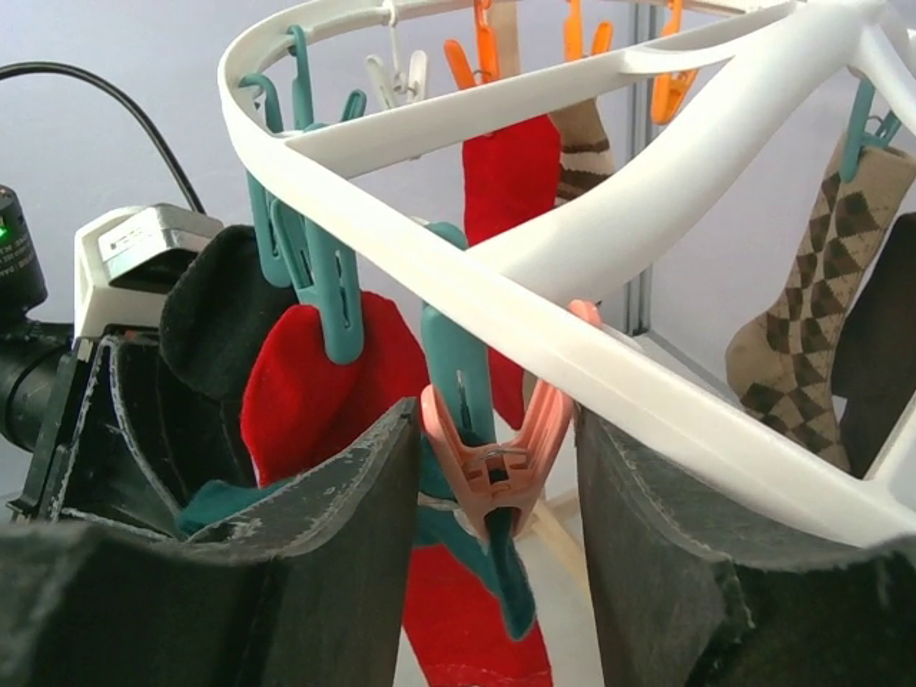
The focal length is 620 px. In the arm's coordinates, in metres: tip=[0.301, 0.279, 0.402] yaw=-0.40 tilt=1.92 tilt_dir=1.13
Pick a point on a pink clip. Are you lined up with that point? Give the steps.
Pink clip: at (495, 474)
Where the gripper would land if lowered vertically: (492, 417)
Error right in the image ≈ 0.000 m
Error up in the image ≈ -0.011 m
Image right, in the arm's axes = (cos(yaw), sin(yaw)) = (cos(-0.40), sin(-0.40)) = (0.921, -0.389)
Image up, in the arm's axes = (-sin(yaw), cos(yaw)) = (0.389, 0.921)
Move = error right * image right + error up * image up = 0.000 * (0.921, -0.389) + (-0.011) * (0.389, 0.921) = (-0.004, -0.010) m
Target = tip + move = (0.301, 0.279) + (-0.004, -0.010) = (0.297, 0.269) m
Length of the move = sqrt((-0.004)^2 + (-0.010)^2) = 0.011 m
Lined up (within 0.02 m)? 0.011 < 0.02, so yes
